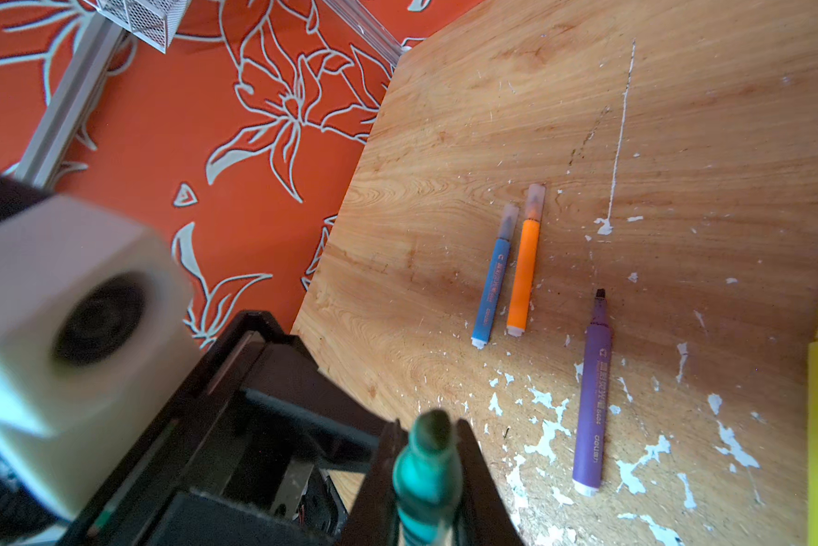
### Which side of the purple pen near (597, 355) would you tap to send it away from the middle of the picture, right or left?
Left

### Suppose the gripper picks items starting from the bottom of the frame and working up. Which of the blue pen near (510, 213) or the orange pen near (519, 306) does it pick second?
The blue pen

### If y grows downward from the top of the photo, does the blue pen near (510, 213) have a bigger y than the purple pen near (597, 355)?
No

